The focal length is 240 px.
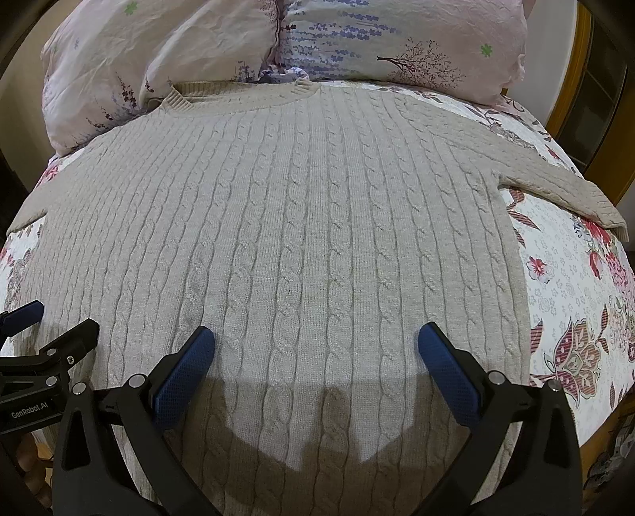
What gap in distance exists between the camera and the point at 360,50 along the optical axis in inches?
9.43

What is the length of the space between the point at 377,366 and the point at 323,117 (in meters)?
0.216

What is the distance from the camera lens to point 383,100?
0.234 meters

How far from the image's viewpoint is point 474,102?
27.1 cm

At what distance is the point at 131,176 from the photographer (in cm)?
16.6

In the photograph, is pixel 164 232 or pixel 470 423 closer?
pixel 470 423

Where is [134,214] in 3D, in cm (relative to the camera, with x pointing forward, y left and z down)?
(14.3, 14.1, -3.5)

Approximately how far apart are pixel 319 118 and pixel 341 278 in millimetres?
167

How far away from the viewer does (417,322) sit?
0.114 metres

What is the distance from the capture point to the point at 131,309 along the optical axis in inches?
4.31

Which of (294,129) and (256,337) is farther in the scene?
(294,129)

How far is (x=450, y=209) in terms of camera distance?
0.490 ft

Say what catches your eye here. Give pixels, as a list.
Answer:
- floral quilt [564,302]

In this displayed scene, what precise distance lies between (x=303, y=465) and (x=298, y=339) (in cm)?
6.2

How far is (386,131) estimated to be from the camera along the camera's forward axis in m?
0.197

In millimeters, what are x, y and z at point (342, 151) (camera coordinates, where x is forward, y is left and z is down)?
(178, -16, -85)

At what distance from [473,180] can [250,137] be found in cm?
19.1
